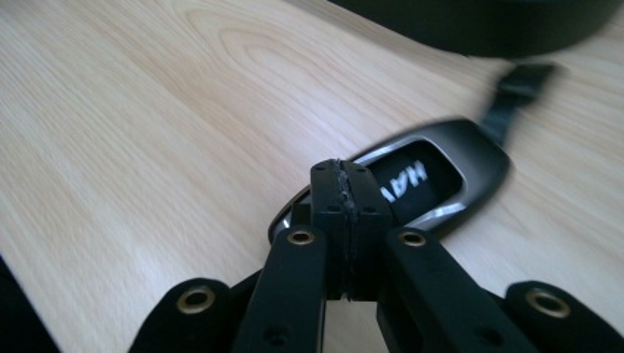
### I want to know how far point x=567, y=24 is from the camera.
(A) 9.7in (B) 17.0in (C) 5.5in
(C) 5.5in

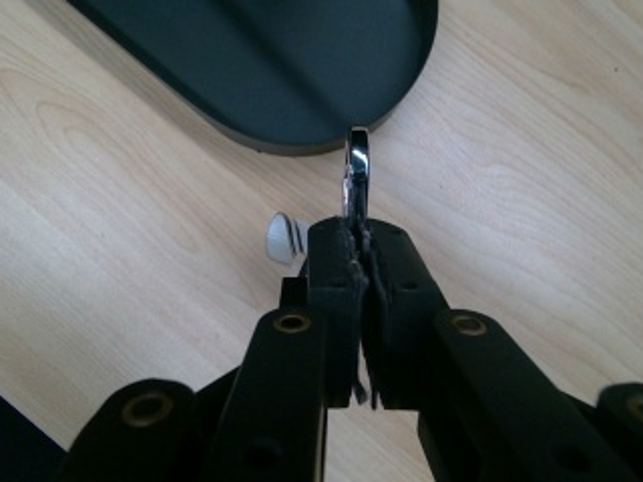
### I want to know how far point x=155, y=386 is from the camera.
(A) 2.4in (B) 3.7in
(A) 2.4in

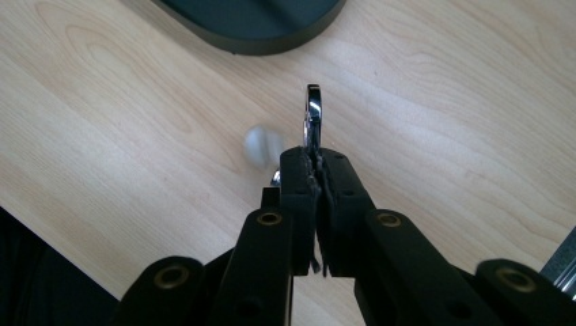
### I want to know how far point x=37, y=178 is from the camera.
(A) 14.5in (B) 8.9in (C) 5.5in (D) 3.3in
(B) 8.9in

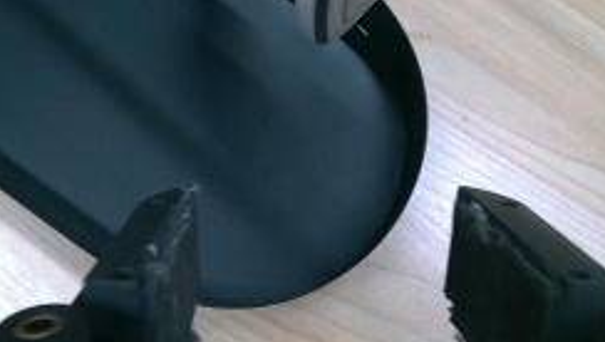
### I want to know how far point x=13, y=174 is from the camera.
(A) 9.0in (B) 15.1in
(A) 9.0in

